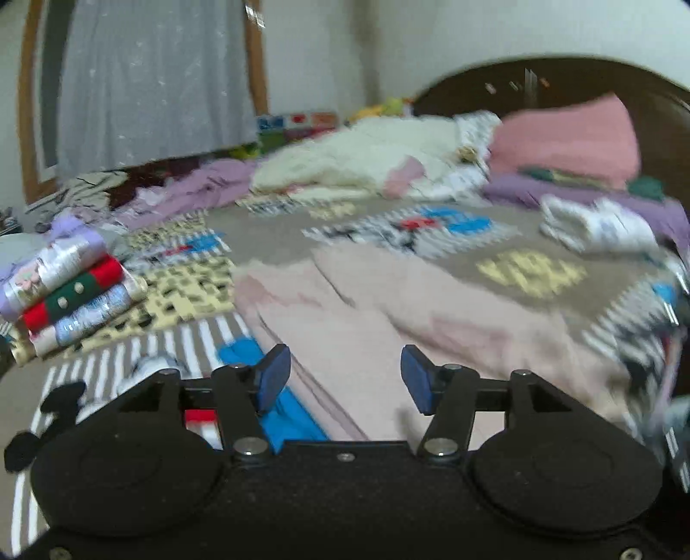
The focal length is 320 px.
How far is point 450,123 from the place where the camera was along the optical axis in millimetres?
1135

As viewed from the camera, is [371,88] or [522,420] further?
[371,88]

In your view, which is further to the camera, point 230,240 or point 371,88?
point 371,88

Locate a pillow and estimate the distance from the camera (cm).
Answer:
(569, 138), 74.8 cm

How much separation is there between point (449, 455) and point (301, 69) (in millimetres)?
2062

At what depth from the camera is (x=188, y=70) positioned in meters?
1.27

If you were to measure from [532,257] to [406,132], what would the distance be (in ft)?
2.59

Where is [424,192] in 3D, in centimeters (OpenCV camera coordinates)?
(22.7, -24.7, 89.6)

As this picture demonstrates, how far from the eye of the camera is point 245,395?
8.0cm

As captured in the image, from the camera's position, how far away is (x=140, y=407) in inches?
2.88

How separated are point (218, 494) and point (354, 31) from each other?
234.7 cm

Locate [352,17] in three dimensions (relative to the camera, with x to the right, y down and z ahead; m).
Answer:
(0.040, -1.750, 1.633)

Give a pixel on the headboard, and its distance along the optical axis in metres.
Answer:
[518, 82], 0.983 metres

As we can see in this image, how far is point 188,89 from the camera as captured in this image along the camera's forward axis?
131.2 cm

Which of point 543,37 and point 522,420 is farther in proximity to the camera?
point 543,37

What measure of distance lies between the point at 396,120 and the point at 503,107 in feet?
1.53

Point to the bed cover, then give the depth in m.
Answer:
(268, 233), 0.735 m

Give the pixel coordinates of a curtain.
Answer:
[151,82]

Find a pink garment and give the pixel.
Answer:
(410, 310)

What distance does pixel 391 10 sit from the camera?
144.2 centimetres

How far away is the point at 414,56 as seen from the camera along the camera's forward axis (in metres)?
1.47

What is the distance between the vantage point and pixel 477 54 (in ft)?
3.73
